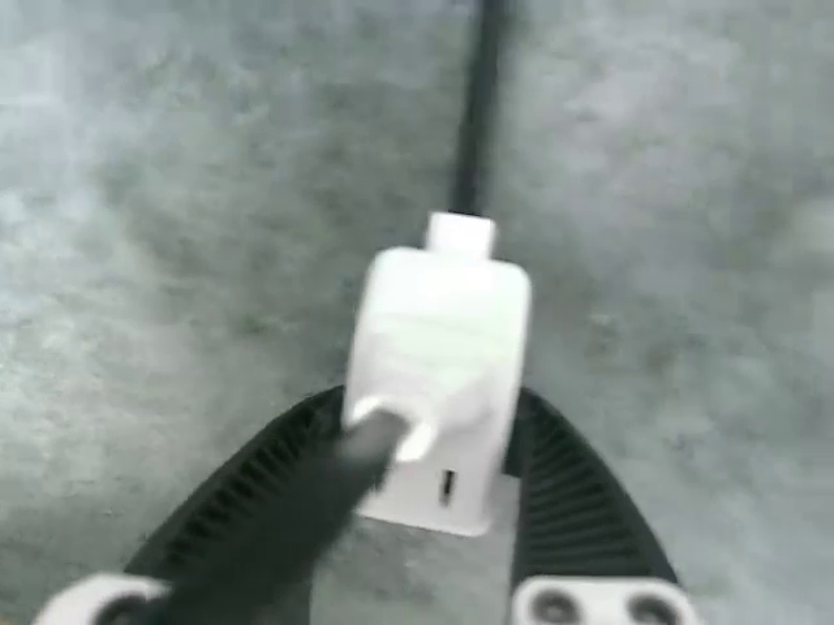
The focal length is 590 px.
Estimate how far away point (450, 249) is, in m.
0.11
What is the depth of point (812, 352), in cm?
12.0
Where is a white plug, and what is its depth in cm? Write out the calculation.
Pixel: (445, 311)
Edge pixels: (409, 524), (461, 217)
Apparent size = sqrt((461 - 409)**2 + (524 - 217)**2) = 311 px
Actual size ~ 5.8 cm
Depth = focal length * actual size / apparent size = 590 * 5.8 / 311 = 11.0 cm
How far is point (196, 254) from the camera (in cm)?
12.3
